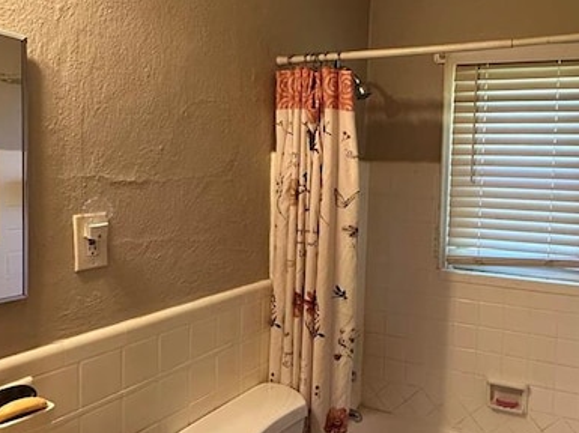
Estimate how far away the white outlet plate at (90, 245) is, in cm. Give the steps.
Opposite edges: (90, 212), (92, 270)
Physical size ≈ 12.6 cm
Size in pixels = √((92 − 90)² + (270 − 212)²) = 58 px
Focal length ≈ 520 px
Distance = focal length × physical size / size in pixels = 520 × 12.6 / 58 = 113.0 cm
